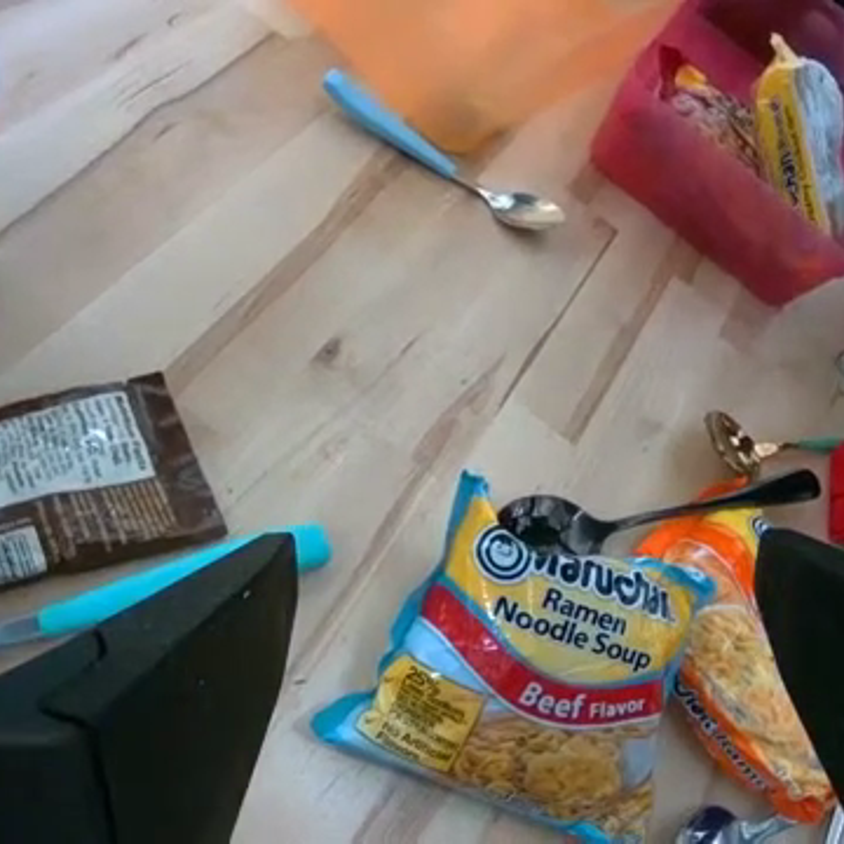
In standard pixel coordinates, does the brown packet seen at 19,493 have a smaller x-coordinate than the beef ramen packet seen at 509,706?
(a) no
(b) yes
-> b
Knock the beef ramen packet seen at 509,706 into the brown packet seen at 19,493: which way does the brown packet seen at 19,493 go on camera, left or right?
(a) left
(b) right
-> a
